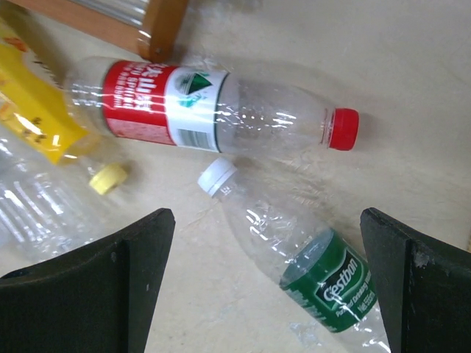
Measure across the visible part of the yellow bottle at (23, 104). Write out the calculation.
Real size ≈ 5.3 cm
Edge pixels: (3, 124), (51, 78)
Apparent size = √((51 - 3)² + (124 - 78)²) = 66 px
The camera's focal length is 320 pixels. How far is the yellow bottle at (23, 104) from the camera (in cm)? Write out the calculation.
Distance from the camera = focal length × real size / apparent size = 320 × 5.3 / 66 = 25.7 cm
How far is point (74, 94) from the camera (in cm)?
24.1
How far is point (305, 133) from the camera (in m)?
0.246
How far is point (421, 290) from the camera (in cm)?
9.1
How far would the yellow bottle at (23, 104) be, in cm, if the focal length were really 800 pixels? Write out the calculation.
Distance from the camera = focal length × real size / apparent size = 800 × 5.3 / 66 = 64.2 cm
